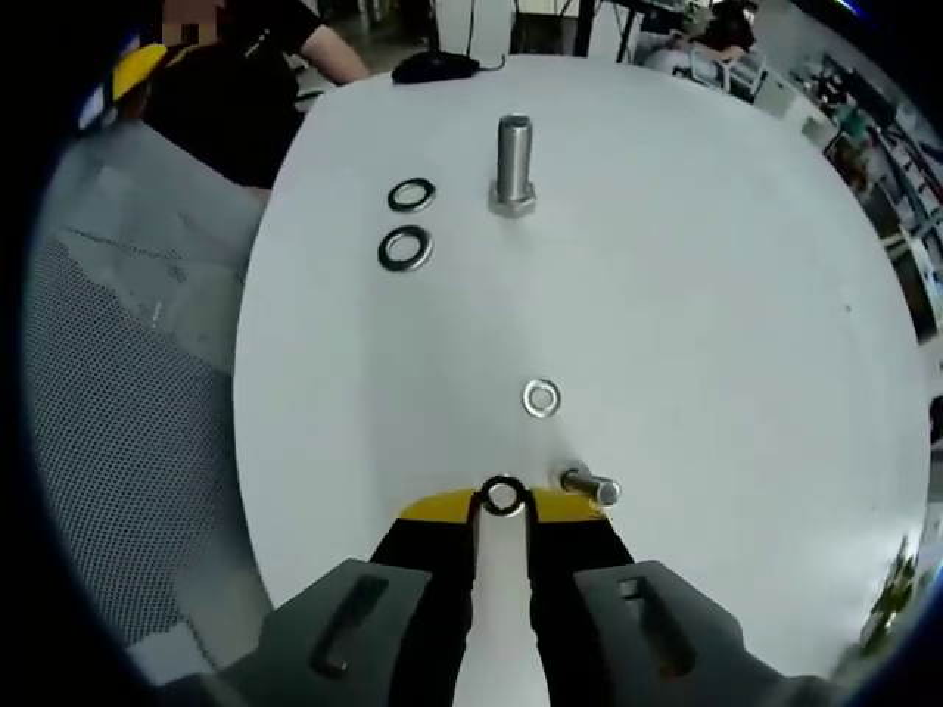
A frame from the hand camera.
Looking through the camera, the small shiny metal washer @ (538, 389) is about 159 mm away.
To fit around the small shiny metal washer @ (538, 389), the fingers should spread 20 mm.
